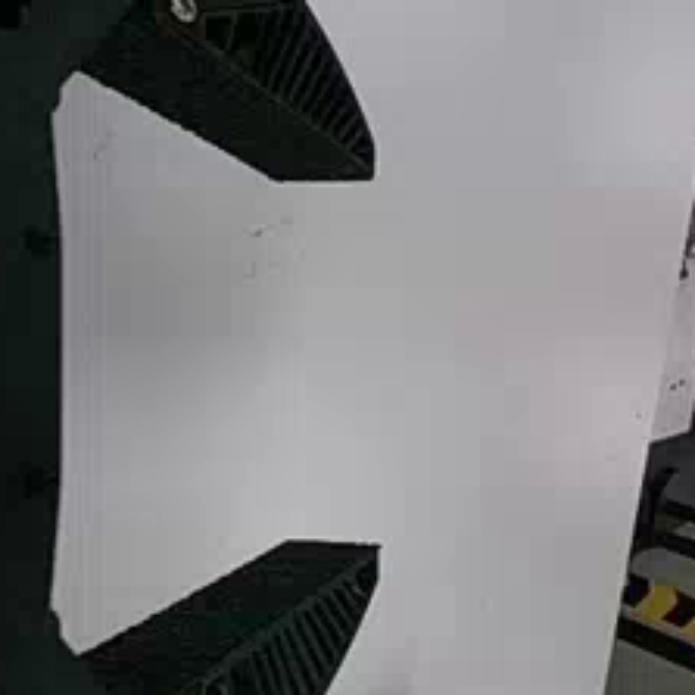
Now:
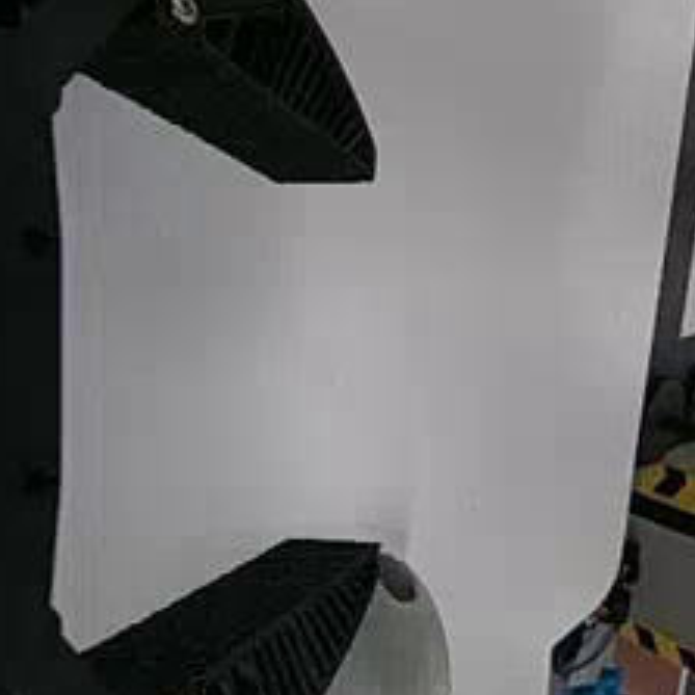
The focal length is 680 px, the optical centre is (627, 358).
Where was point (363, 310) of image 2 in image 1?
[393, 494]
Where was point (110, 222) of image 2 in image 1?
[192, 445]
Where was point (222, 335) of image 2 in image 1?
[271, 533]
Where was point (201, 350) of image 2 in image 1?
[250, 550]
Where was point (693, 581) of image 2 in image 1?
out of view
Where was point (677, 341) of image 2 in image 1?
hidden
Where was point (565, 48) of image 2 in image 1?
[582, 239]
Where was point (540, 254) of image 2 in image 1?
[549, 421]
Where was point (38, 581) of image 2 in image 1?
on the gripper
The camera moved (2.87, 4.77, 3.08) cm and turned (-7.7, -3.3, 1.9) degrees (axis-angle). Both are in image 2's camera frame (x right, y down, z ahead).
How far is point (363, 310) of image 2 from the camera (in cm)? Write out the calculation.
In image 1: (393, 494)
Lens distortion: small
With the camera's turn undone = (393, 494) rotated by (7.7, 3.3, -1.9) degrees = (443, 406)
Shift in y = 406 - 310 = 96 px
Pixels from centre = 406 - 358 = 48 px
Depth = (focal length × move down - pixels from centre × move ahead) / shift = (680 × 4.77 - 48 × 3.08) / 96 = (3243.6 - 147.84) / 96 = 3095.76 / 96 = 32.2 cm
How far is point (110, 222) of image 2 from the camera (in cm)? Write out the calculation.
In image 1: (192, 445)
Lens distortion: small
With the camera's turn undone = (192, 445) rotated by (7.7, 3.3, -1.9) degrees = (250, 365)
Shift in y = 365 - 222 = 143 px
Pixels from centre = 365 - 358 = 7 px
Depth = (focal length × move down - pixels from centre × move ahead) / shift = (680 × 4.77 - 7 × 3.08) / 143 = (3243.6 - 21.56) / 143 = 3222.04 / 143 = 22.5 cm
